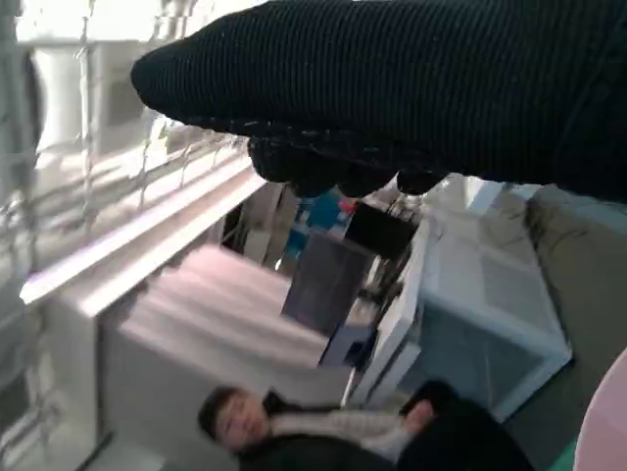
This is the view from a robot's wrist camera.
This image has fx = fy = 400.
Q1. ok so the spot at pixel (154, 308) and the spot at pixel (318, 318), which one is further away from the camera in this shot
A1. The spot at pixel (154, 308) is more distant.

Q2. What's the camera's distance to the spot at pixel (312, 373)? In feet, please.
A2. It's 11.1 ft away.

Q3. What distance is there between the spot at pixel (154, 308) and the spot at pixel (451, 283)? In feet, please.
A3. Looks like 8.6 ft.

Q4. How far is the spot at pixel (174, 392) located from the spot at pixel (487, 444)? In feet, please.
A4. Approximately 9.6 ft.

Q5. What's the depth of the spot at pixel (487, 444) in this frame? In feet, please.
A5. Roughly 3.8 ft.

Q6. Which is nearer to us in this shot, the spot at pixel (154, 286) or the spot at pixel (451, 283)?
A6. Closer: the spot at pixel (451, 283)

Q7. Give an estimate of the distance between the spot at pixel (318, 318) and the spot at pixel (154, 286). In feet, please.
A7. Approximately 6.6 ft.

